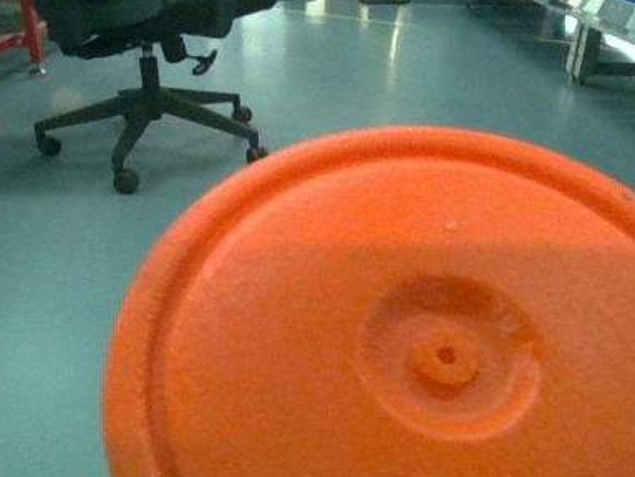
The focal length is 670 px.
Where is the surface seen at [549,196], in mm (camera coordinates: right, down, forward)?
(25, -5, 74)

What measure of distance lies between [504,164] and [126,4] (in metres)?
1.59

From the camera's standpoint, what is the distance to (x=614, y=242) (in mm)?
72

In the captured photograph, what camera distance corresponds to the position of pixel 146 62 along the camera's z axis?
1.80 m

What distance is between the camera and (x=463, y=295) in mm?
75

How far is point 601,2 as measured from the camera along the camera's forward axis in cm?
213.1

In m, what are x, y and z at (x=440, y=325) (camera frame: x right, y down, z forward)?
(0.014, 0.010, 0.076)

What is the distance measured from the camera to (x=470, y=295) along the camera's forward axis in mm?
75

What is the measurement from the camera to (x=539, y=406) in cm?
7.3

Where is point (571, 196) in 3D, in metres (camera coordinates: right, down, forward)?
(0.028, -0.005, 0.073)

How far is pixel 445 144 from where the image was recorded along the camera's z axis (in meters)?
0.08

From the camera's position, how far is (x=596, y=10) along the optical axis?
2.17 metres

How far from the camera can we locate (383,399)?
0.241 feet
